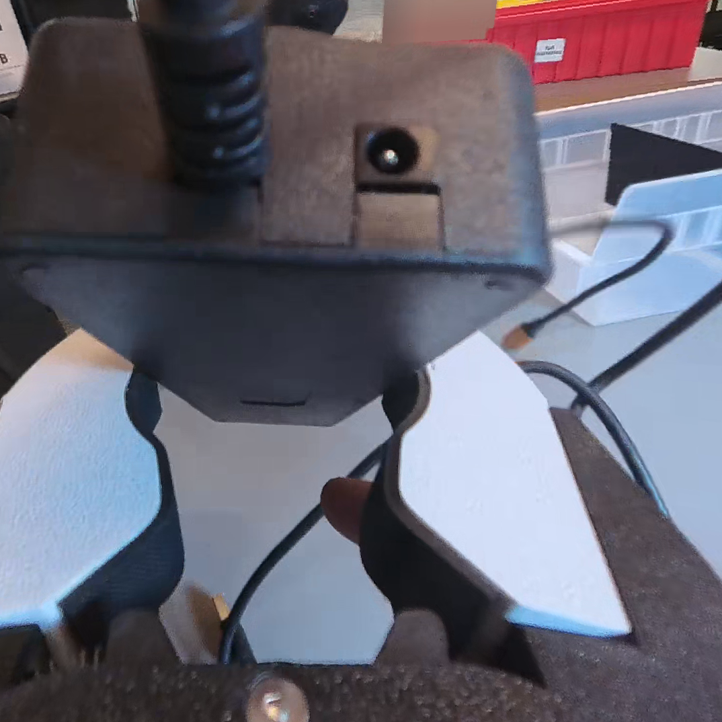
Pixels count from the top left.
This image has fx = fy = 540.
Who's closer to the camera, the red bin near <596, 28> or the gold plug near <519, 335>?
the gold plug

Who's closer to the camera, the surface at <710, 305> or the black multi-port USB hub near <261, 245>?
the black multi-port USB hub near <261, 245>

Who's closer to the camera, the surface at <532, 406> or the surface at <546, 255>?
the surface at <546, 255>

Who's closer to the camera, the surface at <644, 70> or the surface at <474, 208>?
the surface at <474, 208>

Who's closer to the camera, the surface at <545, 621> or the surface at <546, 68>?
the surface at <545, 621>

what's the real distance the gold plug near <519, 335> to the red bin near <596, 28>
A rough figure will do.
70 centimetres

